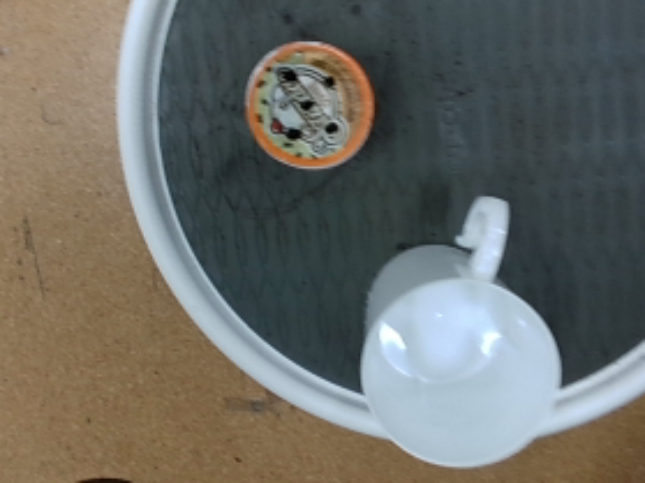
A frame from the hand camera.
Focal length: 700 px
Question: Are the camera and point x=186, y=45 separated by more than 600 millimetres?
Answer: Nope.

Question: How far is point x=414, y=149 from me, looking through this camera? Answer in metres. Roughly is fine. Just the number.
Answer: 0.33

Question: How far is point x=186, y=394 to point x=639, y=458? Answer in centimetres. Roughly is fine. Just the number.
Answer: 36

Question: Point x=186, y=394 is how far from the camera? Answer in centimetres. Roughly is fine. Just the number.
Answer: 55

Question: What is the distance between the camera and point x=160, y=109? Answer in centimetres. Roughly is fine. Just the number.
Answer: 33

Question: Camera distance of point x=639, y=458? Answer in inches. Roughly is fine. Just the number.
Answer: 22

